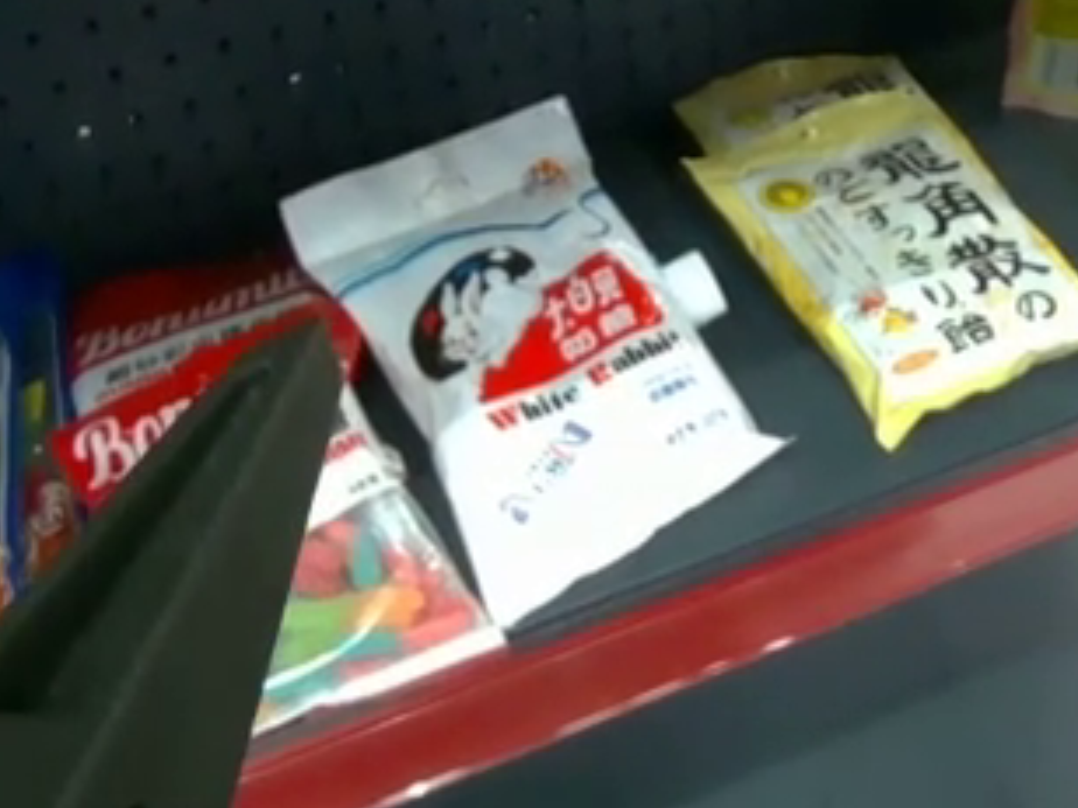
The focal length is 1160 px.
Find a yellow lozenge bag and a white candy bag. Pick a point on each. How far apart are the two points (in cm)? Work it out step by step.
Yellow lozenge bag: pixel (918, 271), depth ≈ 51.8 cm
White candy bag: pixel (488, 271), depth ≈ 49.2 cm
Gap across the image ≈ 18.9 cm
Depth gap = 51.8 − 49.2 = 2.6 cm
Straight-line distance = √(gap across the image² + depth gap²) = √(18.9² + 2.6²) = 19.1 cm
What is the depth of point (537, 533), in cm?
44.4
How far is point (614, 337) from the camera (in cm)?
47.8
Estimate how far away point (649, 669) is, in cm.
45.7
